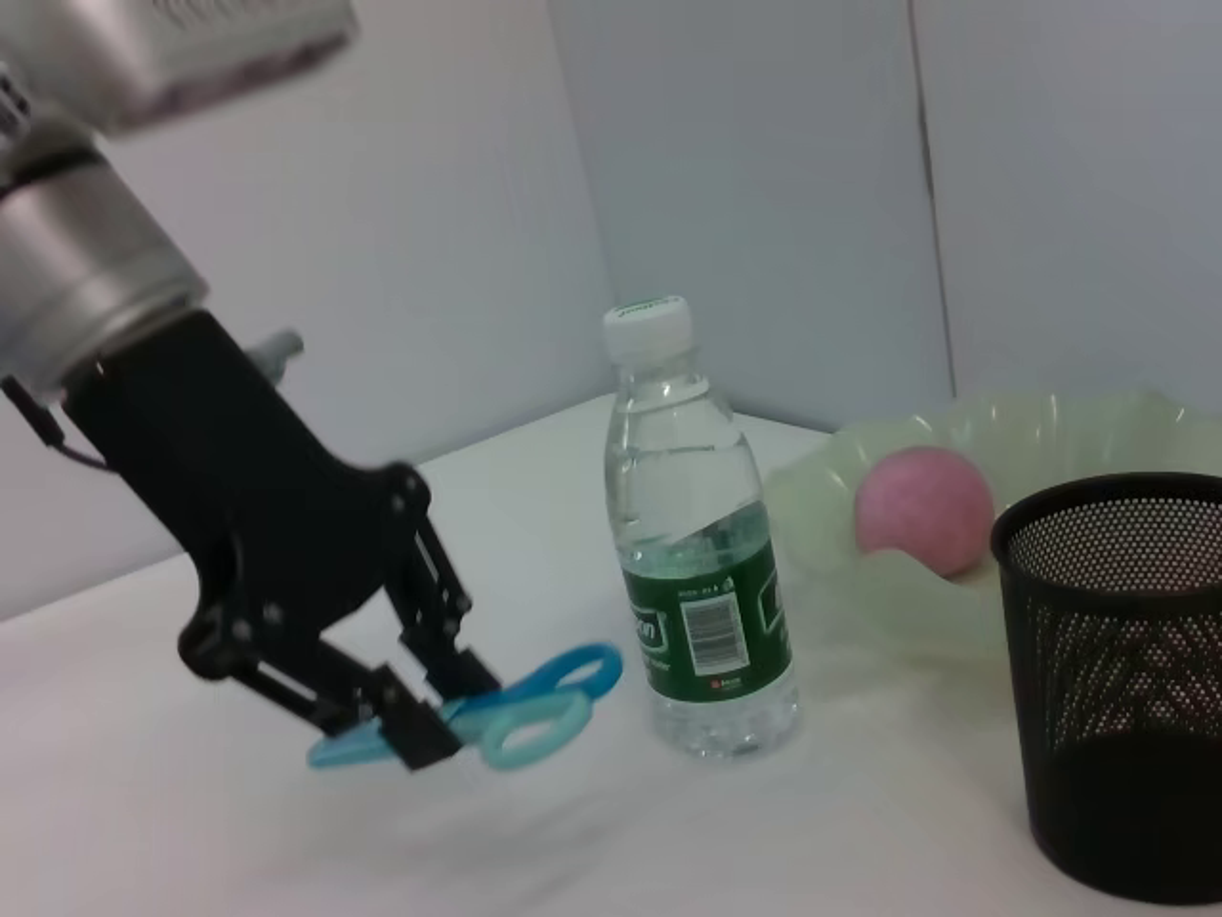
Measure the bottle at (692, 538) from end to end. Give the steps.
Actual size ≈ 17.8 cm
Opposite edges: (643, 302), (737, 753)
Apparent size = √((737 − 643)² + (753 − 302)²) = 461 px
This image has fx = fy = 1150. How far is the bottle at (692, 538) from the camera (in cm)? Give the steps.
Depth = focal length × actual size / apparent size = 1150 × 17.8 / 461 = 44.4 cm
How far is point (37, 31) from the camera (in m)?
0.279
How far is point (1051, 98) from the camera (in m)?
0.547
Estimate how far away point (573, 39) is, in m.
0.900
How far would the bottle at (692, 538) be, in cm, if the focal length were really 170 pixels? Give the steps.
Depth = focal length × actual size / apparent size = 170 × 17.8 / 461 = 6.6 cm
